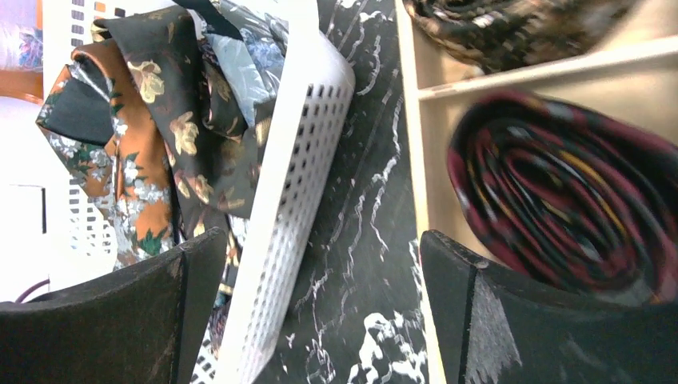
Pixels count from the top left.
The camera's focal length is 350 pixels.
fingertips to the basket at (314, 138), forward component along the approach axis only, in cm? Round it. 8 centimeters.
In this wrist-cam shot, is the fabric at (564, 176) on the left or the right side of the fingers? Right.
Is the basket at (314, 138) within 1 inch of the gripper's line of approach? Yes.
